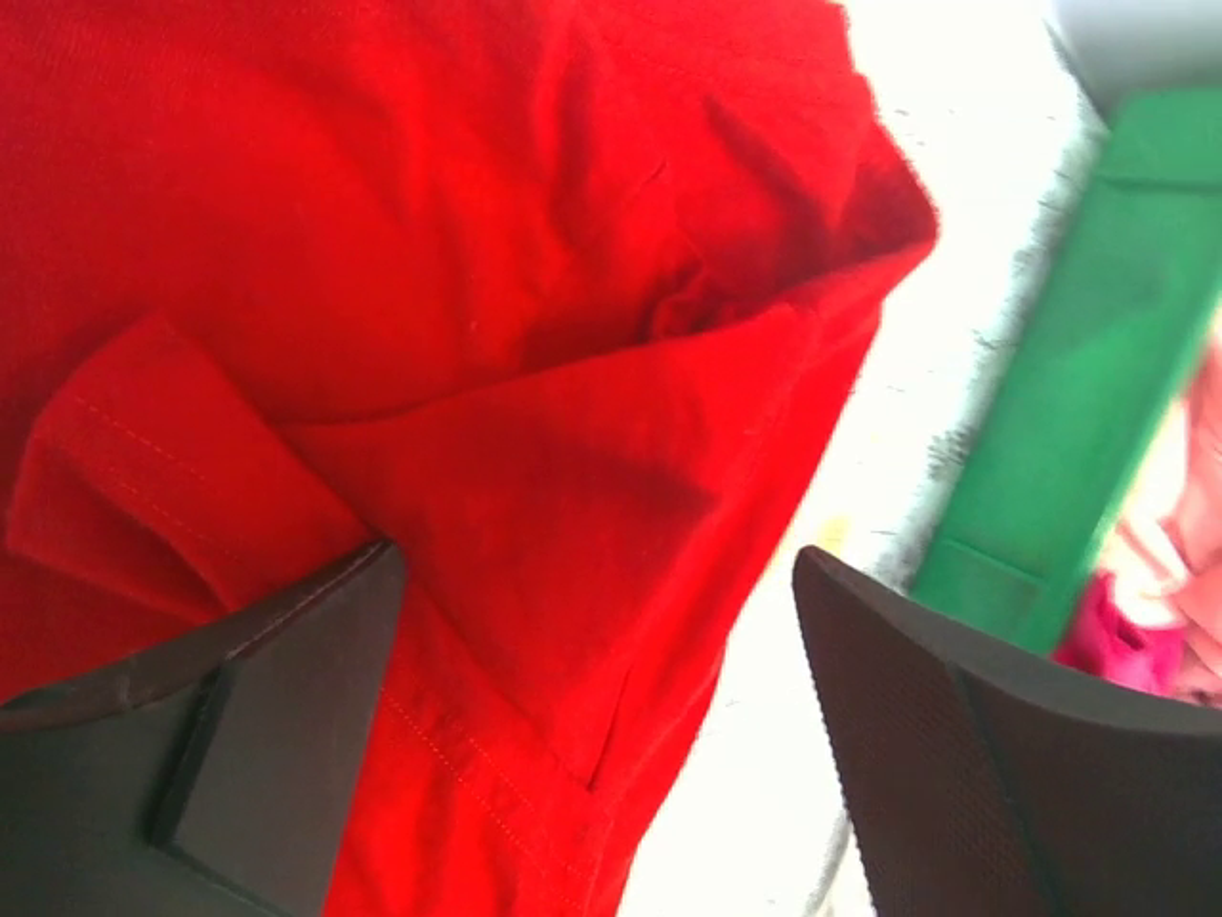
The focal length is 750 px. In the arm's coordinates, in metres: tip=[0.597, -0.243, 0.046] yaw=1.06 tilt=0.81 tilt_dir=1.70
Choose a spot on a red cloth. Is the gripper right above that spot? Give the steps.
Red cloth: at (503, 285)
Spot straight below the gripper: (567, 542)
Offset right in the picture ≈ 0.001 m
Offset up in the picture ≈ 0.050 m
Picture right, in the arm's axes = (cos(yaw), sin(yaw)) = (cos(1.06), sin(1.06)) = (0.489, 0.872)
Picture up, in the arm's axes = (-sin(yaw), cos(yaw)) = (-0.872, 0.489)
Move = offset right × picture right + offset up × picture up = 0.001 × (0.489, 0.872) + 0.050 × (-0.872, 0.489) = (-0.043, 0.025) m
Goal = tip + move = (0.597, -0.243) + (-0.043, 0.025) = (0.554, -0.218) m
Length of the move = √((-0.043)² + 0.025²) = 0.050 m
Lined up (within 0.02 m)? 0.050 ≥ 0.02, so no
